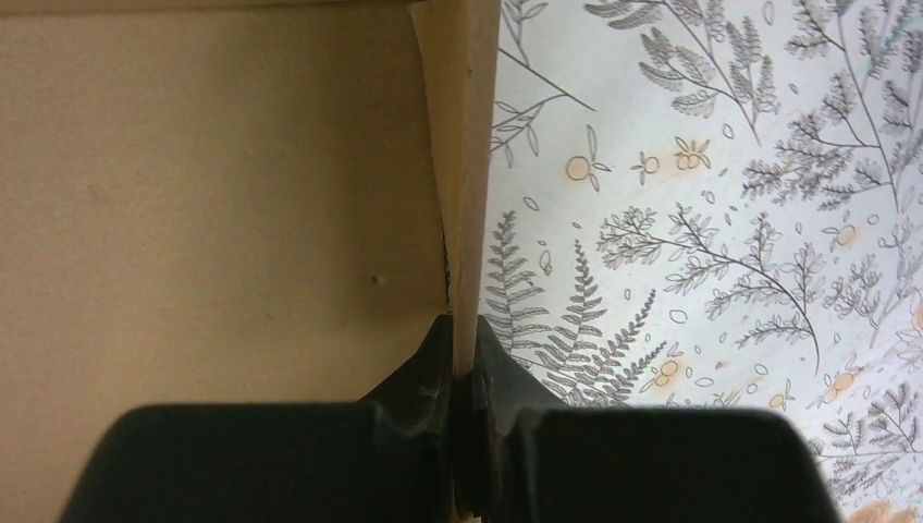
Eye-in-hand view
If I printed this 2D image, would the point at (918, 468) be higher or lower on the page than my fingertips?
Lower.

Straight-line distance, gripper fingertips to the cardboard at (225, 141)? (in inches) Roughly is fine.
About 3 inches.

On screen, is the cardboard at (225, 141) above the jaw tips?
Yes.

